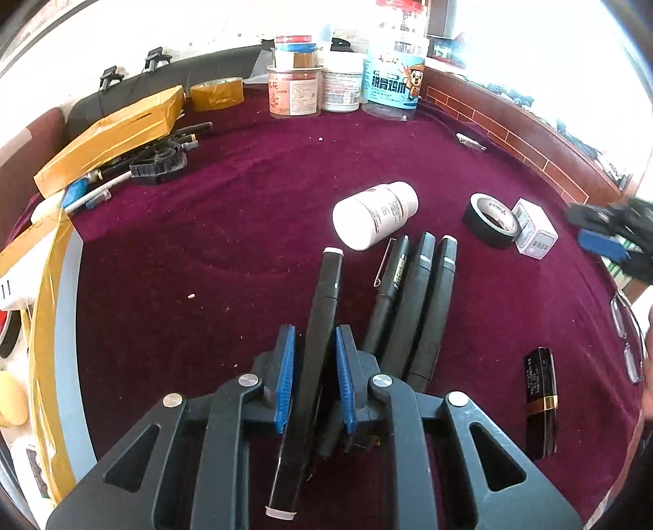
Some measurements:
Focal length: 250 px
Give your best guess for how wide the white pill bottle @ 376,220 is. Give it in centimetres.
Around 3.3 centimetres

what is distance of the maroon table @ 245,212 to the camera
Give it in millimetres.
Around 186 millimetres

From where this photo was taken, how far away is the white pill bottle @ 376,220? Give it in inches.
Around 5.8 inches

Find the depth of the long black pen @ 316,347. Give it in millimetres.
Around 108 millimetres

